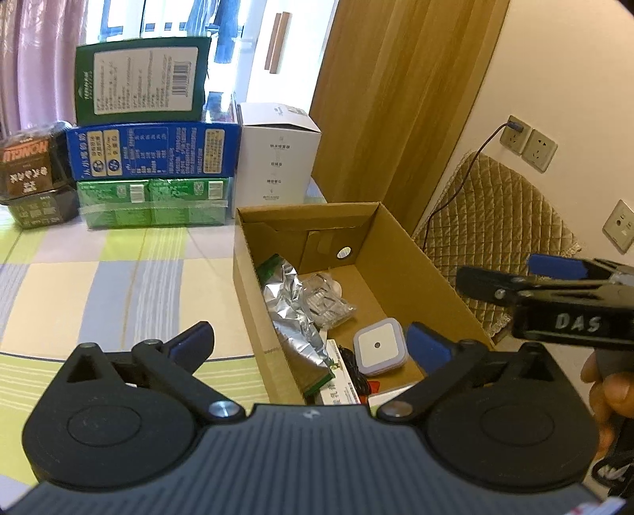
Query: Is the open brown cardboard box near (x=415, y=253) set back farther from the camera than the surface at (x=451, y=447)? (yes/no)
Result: Yes.
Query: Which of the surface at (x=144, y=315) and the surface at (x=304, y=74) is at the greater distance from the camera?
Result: surface at (x=304, y=74)
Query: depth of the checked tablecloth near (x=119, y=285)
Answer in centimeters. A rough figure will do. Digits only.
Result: 36
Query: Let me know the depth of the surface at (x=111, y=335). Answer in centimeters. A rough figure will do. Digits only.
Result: 31
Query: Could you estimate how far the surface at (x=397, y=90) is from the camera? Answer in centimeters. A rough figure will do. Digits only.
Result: 62
